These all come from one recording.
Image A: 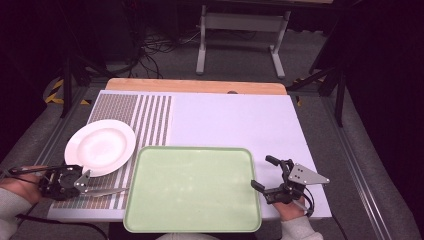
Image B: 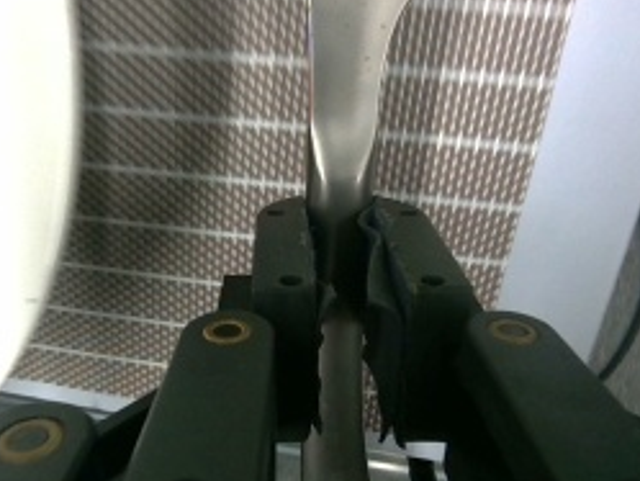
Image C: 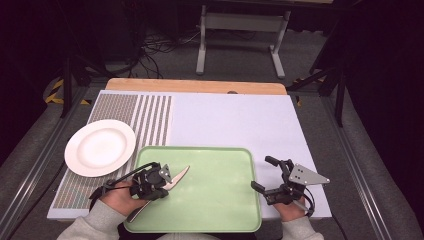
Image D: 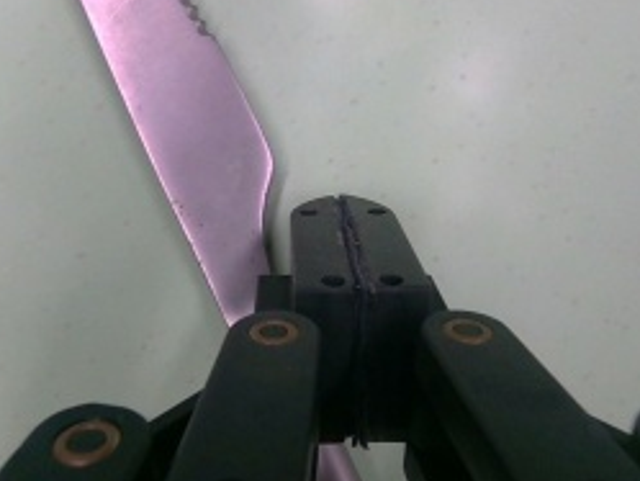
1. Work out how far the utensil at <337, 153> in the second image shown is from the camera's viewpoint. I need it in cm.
9.9 centimetres
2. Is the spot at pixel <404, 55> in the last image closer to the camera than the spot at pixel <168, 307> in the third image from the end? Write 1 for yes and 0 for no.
1
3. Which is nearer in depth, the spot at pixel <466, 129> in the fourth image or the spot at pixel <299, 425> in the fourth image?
the spot at pixel <299, 425> in the fourth image
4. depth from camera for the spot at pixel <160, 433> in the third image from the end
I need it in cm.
5.6 centimetres
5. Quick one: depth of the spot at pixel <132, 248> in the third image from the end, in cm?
13.6 centimetres
